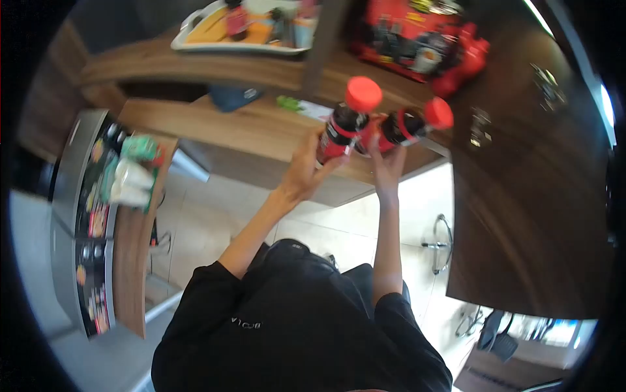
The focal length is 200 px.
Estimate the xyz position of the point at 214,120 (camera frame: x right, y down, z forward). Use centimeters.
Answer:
(-43.2, -31.2, 72.4)

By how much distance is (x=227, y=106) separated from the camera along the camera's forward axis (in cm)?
72.8

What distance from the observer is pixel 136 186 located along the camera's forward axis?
54.9 centimetres

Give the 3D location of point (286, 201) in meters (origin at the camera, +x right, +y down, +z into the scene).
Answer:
(-0.051, 0.011, 0.333)

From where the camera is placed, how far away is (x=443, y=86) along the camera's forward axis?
0.388 meters

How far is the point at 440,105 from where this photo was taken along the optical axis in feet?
0.590

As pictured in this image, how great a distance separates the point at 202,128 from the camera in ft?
2.321

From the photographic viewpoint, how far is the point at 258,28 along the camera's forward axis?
1.143 feet

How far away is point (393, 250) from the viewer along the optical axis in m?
0.363

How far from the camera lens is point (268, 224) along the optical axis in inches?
13.02

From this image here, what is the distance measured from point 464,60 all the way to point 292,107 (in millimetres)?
650

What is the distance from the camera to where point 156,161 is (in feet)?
1.967

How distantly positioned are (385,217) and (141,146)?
2.714ft

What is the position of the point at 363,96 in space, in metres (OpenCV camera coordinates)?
(0.044, -0.093, 0.170)
